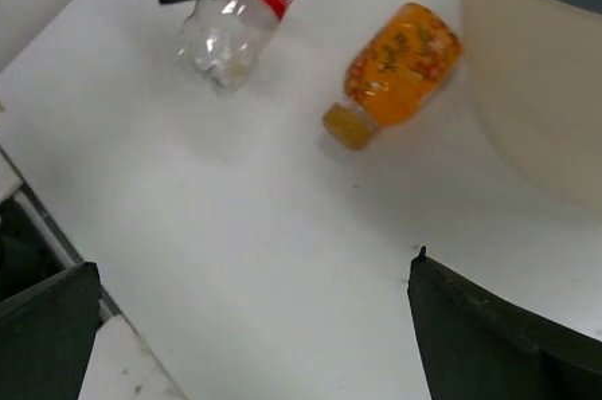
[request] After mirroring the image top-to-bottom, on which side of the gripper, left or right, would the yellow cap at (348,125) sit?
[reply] right
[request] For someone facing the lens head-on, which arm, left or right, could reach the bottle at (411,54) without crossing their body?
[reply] left
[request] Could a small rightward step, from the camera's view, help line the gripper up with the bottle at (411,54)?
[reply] yes
